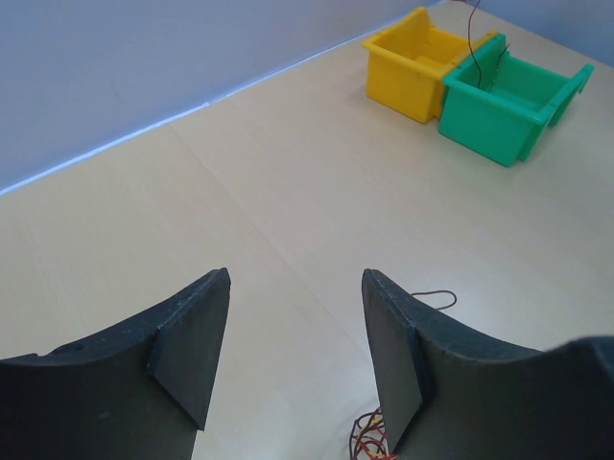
Input: From the camera, how far is the knot @ (x=369, y=436) (cm)?
Output: 28.8 cm
Input: Need depth of the point at (x=550, y=225) from the camera. (Unit: cm)
Output: 40.0 cm
Input: How much extra depth does the point at (x=224, y=137) have over the point at (x=532, y=273) (cm)?
Output: 12.7 cm
